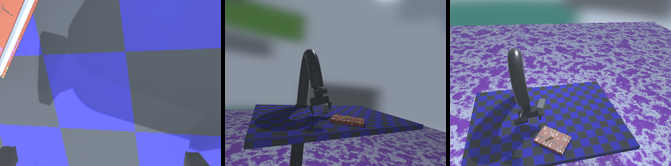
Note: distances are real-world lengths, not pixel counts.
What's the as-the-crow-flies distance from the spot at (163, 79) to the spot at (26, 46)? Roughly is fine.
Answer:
approx. 3 in
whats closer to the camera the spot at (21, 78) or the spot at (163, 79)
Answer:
the spot at (163, 79)
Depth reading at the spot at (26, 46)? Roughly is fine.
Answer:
approx. 7 in
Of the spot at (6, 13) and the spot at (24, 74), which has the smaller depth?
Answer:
the spot at (6, 13)
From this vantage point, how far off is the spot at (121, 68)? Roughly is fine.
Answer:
approx. 6 in
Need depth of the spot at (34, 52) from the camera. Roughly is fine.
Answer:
approx. 7 in
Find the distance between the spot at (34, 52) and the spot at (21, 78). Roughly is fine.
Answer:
approx. 1 in
